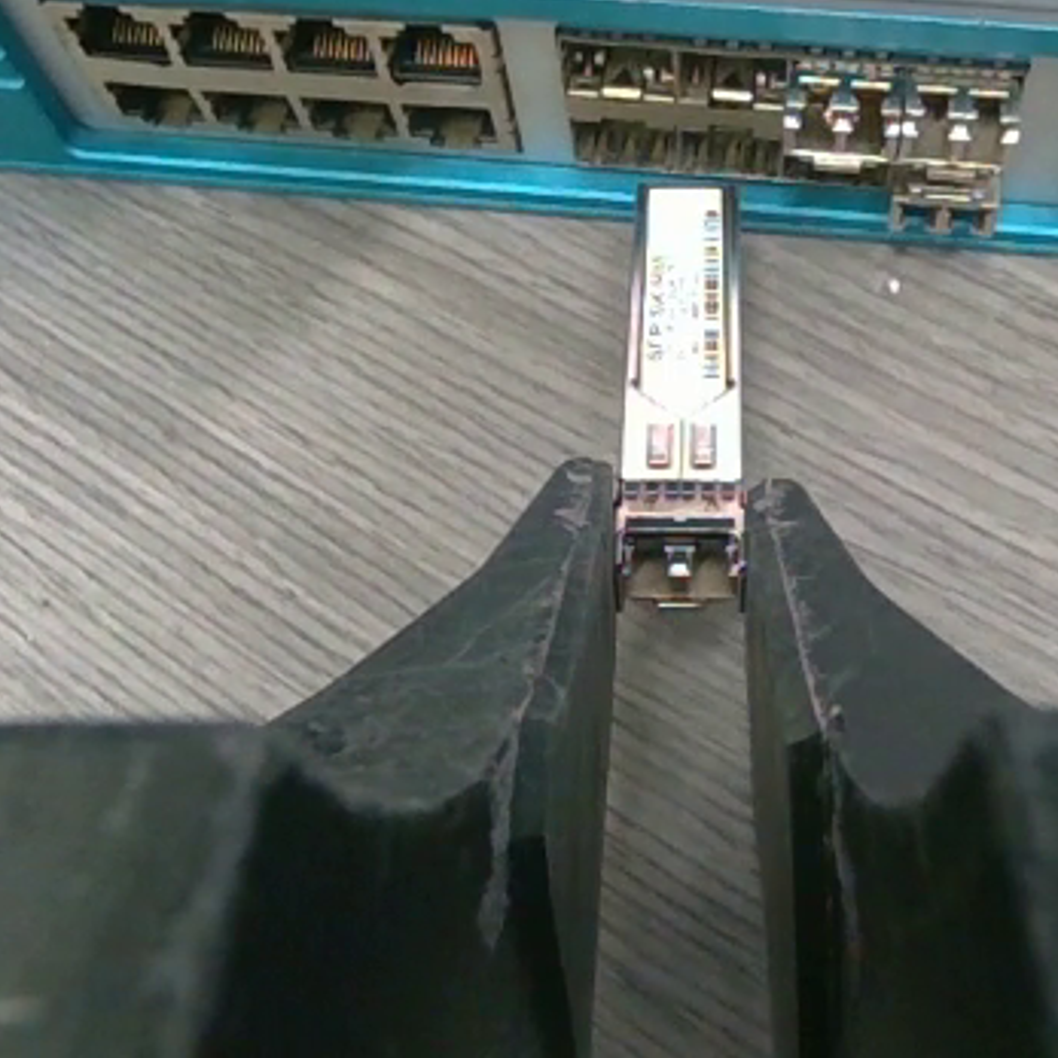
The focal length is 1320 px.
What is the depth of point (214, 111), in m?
0.182
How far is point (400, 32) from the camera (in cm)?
16.8
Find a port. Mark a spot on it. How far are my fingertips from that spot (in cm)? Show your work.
Where the fingertips would meet: at (679, 509), depth ≈ 14.9 cm
Port: at (205, 71), depth ≈ 17.3 cm
Forward = object depth − fingertip depth = 17.3 − 14.9 = 2.4 cm
Right of the fingertips ≈ -6.3 cm
Down from the fingertips ≈ -5.5 cm
Straight-line distance = √(forward² + right² + down²) = √(2.4² + (-6.3)² + (-5.5)²) = 8.7 cm
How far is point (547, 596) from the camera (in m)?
0.106
